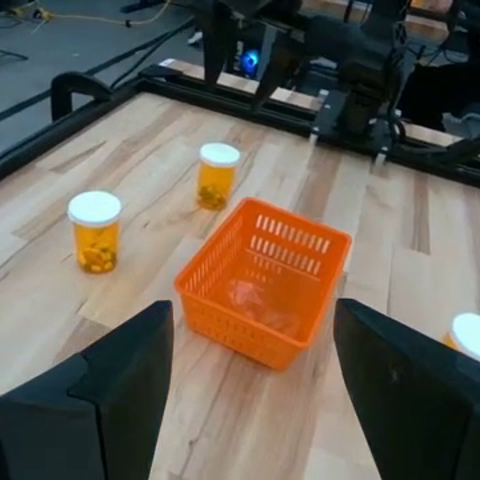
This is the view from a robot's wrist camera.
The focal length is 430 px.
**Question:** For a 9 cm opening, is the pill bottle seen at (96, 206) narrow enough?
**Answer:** yes

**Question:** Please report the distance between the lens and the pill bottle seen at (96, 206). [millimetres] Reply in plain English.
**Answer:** From the viewpoint of this photo, the pill bottle seen at (96, 206) is 380 mm away.

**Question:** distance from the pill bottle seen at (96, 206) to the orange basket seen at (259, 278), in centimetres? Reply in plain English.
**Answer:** Between the pill bottle seen at (96, 206) and the orange basket seen at (259, 278), the distance is 17.0 cm.

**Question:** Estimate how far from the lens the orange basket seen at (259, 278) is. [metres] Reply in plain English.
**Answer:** In this image, the depth of the orange basket seen at (259, 278) is roughly 0.431 m.

